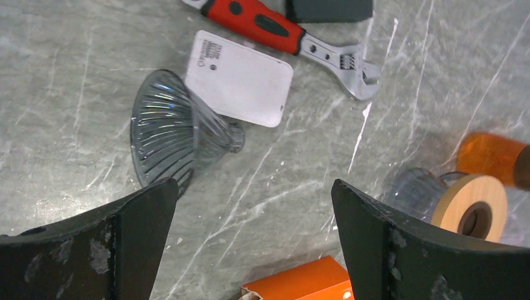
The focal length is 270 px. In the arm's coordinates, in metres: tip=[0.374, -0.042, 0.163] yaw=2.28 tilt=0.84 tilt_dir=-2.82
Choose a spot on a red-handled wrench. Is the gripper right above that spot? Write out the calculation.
Red-handled wrench: pixel (244, 15)
Spot straight below the gripper: (203, 151)
Offset right in the picture ≈ 0.037 m
Offset up in the picture ≈ 0.135 m
Picture right, in the arm's axes = (cos(yaw), sin(yaw)) = (cos(2.28), sin(2.28)) = (-0.651, 0.759)
Picture up, in the arm's axes = (-sin(yaw), cos(yaw)) = (-0.759, -0.651)
Move = offset right · picture right + offset up · picture up = 0.037 · (-0.651, 0.759) + 0.135 · (-0.759, -0.651) = (-0.127, -0.060) m
Target = tip + move = (0.374, -0.042) + (-0.127, -0.060) = (0.247, -0.102) m
Length of the move = √((-0.127)² + (-0.060)²) = 0.140 m
Lined up (within 0.02 m)? 0.140 ≥ 0.02, so no
